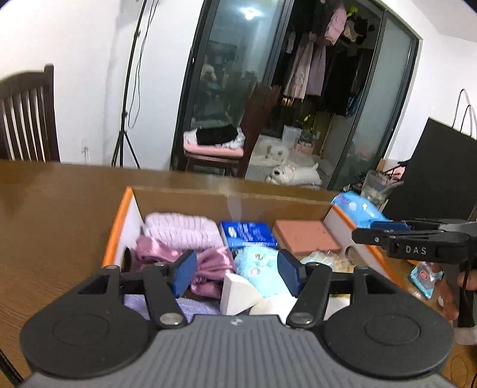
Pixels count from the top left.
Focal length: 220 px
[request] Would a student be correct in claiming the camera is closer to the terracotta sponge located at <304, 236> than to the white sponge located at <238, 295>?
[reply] No
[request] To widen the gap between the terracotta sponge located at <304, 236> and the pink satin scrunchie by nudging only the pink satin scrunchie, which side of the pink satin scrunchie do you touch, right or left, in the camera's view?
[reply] Right
